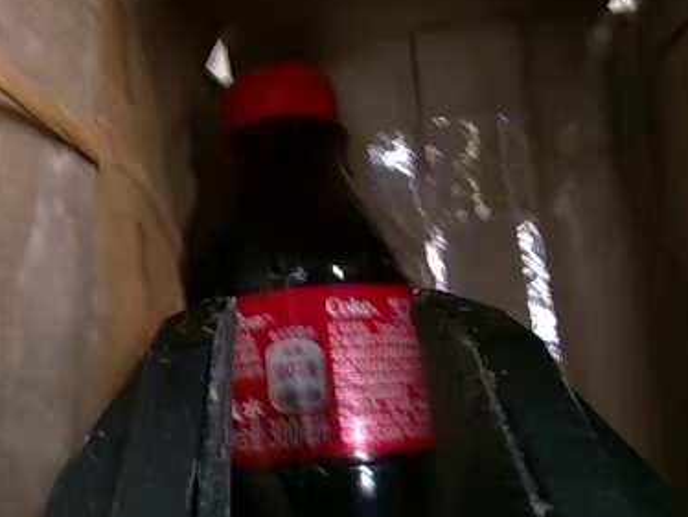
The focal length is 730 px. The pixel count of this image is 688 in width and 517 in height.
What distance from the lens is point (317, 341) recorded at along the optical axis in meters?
0.099

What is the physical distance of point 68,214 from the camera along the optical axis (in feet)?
0.261

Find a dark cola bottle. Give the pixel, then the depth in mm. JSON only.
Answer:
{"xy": [324, 383], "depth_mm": 97}

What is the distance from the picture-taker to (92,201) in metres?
0.086

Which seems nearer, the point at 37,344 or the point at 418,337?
the point at 37,344

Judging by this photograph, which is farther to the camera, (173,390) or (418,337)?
(418,337)

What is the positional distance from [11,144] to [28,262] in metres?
0.013

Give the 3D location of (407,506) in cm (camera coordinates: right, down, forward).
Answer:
(0.8, 3.0, 9.0)

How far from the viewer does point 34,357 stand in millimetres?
69

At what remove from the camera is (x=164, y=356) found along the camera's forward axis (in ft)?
0.259

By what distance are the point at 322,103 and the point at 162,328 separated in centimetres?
5.2

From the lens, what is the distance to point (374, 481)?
0.091 m

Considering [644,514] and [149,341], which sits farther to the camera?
[149,341]

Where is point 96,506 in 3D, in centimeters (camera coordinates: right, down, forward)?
(-2.1, 2.2, 6.1)

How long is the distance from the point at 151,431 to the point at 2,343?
16mm

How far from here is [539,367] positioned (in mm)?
78

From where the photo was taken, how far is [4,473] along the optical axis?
65 millimetres

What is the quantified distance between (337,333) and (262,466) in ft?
0.067
